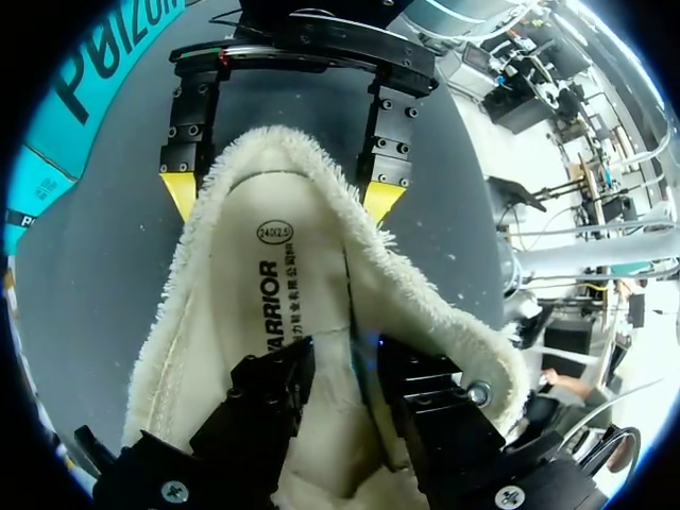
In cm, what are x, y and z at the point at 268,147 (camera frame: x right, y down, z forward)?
(-3.5, -5.2, 8.8)

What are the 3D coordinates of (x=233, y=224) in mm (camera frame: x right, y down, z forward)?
(-53, -17, 95)

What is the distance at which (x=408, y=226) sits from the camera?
0.152 meters

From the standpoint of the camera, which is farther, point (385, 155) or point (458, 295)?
point (458, 295)

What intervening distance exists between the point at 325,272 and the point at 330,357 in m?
0.044

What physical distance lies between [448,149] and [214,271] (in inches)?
8.35

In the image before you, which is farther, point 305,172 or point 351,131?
point 351,131

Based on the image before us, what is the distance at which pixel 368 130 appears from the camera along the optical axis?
0.321 feet

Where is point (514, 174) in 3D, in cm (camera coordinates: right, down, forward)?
(142.8, -73.0, 140.5)

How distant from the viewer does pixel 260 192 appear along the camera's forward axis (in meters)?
0.098

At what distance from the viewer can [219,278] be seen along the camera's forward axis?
93 mm

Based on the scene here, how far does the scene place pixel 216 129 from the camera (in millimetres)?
116

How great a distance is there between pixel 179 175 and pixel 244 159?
3.2 centimetres

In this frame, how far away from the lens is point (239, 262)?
3.80 inches

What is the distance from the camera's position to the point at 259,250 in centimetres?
9.9

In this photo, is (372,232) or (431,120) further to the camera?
(431,120)

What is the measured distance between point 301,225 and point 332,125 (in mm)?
90

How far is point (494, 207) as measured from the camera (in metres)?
0.775

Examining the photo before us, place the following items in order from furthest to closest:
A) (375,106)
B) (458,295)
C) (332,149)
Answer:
(458,295) → (332,149) → (375,106)

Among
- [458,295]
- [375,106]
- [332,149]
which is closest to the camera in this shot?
[375,106]

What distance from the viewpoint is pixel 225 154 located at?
0.080 metres

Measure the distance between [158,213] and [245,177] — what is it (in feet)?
0.226

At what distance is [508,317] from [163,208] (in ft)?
3.515
